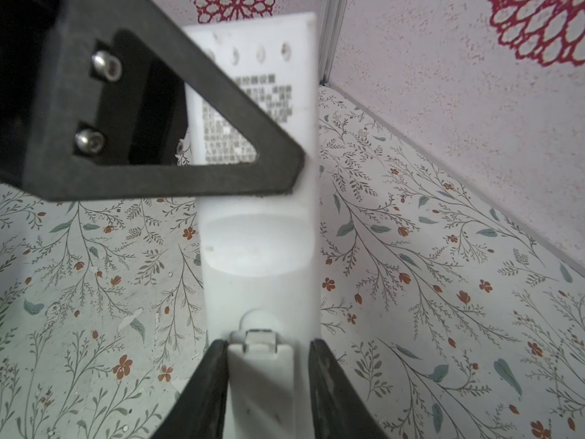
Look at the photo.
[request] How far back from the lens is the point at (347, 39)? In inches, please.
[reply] 24 inches
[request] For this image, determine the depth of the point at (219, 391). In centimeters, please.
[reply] 8 centimeters
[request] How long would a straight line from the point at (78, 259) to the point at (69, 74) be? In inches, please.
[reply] 13 inches
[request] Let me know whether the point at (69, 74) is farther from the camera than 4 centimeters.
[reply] Yes
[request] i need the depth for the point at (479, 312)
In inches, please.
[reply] 13 inches
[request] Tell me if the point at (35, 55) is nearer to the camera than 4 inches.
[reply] Yes
